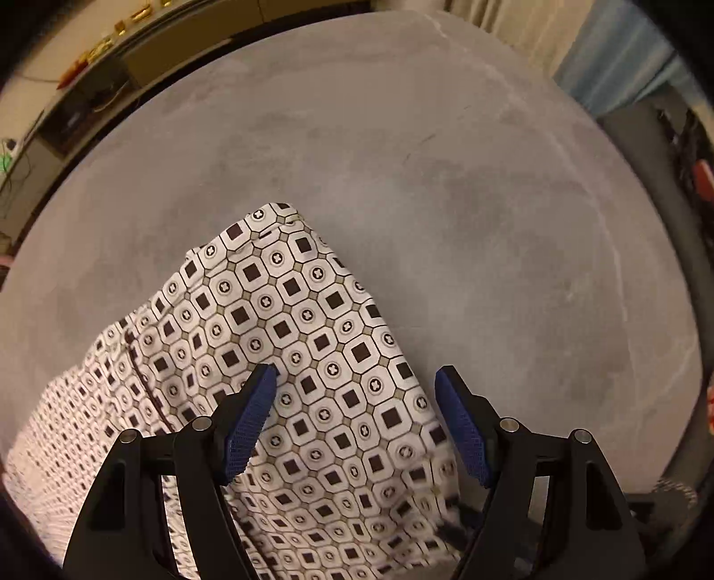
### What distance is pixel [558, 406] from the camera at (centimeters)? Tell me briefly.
The depth is 16.8cm.

